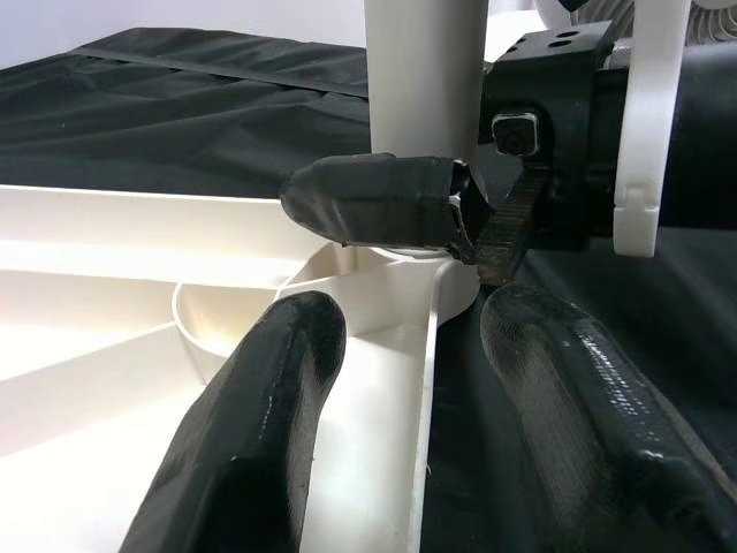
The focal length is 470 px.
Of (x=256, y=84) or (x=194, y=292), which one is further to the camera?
(x=256, y=84)

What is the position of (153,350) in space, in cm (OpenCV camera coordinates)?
(-7.0, 2.3, 15.0)

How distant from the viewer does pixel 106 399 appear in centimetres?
15.3

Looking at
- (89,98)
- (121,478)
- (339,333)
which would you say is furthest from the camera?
(89,98)

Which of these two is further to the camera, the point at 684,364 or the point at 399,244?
the point at 684,364

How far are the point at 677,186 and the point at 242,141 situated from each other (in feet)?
0.900

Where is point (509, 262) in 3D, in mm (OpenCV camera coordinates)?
(30, -4, 102)

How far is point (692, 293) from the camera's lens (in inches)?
7.72

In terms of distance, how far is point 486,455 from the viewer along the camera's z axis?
0.148m

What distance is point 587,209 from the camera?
0.124m

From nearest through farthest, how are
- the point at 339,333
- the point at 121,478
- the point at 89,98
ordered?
the point at 339,333 → the point at 121,478 → the point at 89,98

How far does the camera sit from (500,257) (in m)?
0.103

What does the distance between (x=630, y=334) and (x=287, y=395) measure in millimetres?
165

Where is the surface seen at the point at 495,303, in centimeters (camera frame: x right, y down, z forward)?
(2.6, 0.5, 9.8)

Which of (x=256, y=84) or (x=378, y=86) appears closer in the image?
(x=378, y=86)

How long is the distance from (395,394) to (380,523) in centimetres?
4.1

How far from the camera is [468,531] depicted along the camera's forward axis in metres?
0.131

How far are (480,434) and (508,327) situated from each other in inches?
3.09

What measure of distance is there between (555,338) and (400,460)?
0.275ft

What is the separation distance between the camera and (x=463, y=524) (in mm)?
132

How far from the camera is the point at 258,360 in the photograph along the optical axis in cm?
6.9

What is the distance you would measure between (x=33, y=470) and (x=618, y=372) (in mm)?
167

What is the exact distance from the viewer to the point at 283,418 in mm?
62
